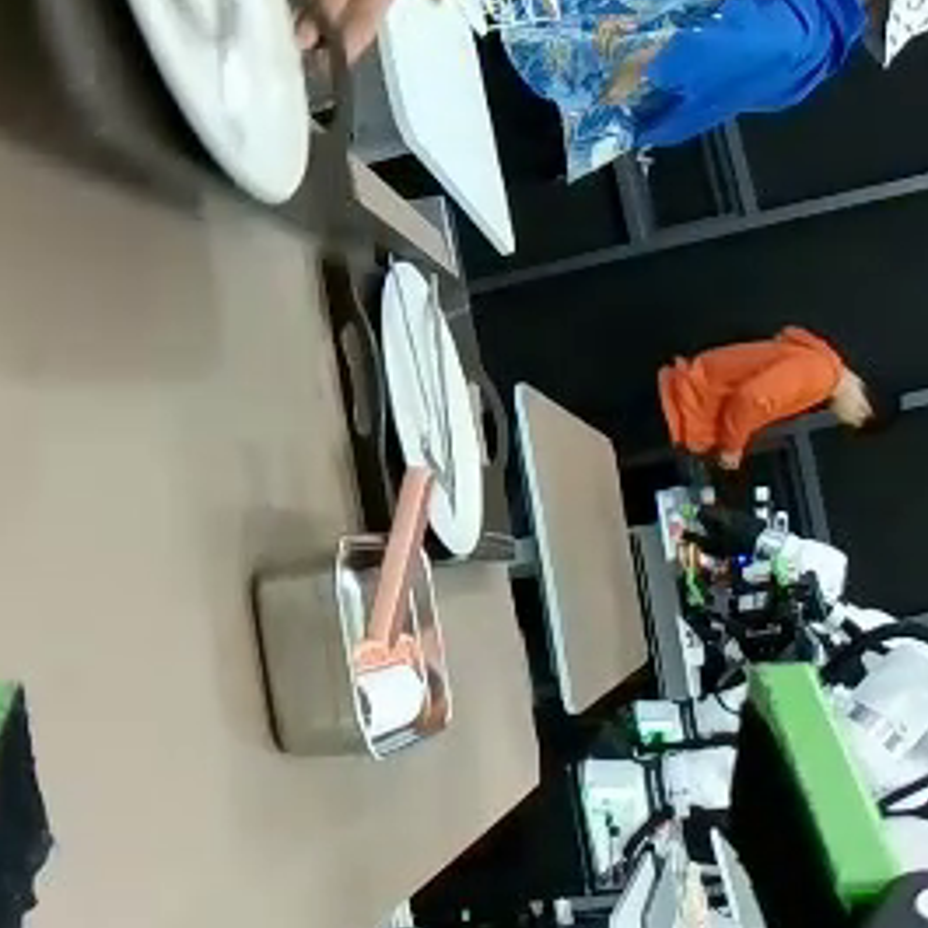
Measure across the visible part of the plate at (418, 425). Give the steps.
Physical size: about 25.4 cm
Edges: (397, 264), (470, 553)
Size in pixels = sqrt((470 - 397)^2 + (553 - 264)^2) = 298 px
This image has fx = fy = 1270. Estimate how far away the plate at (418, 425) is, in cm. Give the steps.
Depth = focal length * physical size / size in pixels = 1270 * 25.4 / 298 = 108.2 cm
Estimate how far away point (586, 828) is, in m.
2.007
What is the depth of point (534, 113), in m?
2.435
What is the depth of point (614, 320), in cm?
400.2
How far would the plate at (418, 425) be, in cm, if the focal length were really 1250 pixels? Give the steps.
Depth = focal length * physical size / size in pixels = 1250 * 25.4 / 298 = 106.5 cm
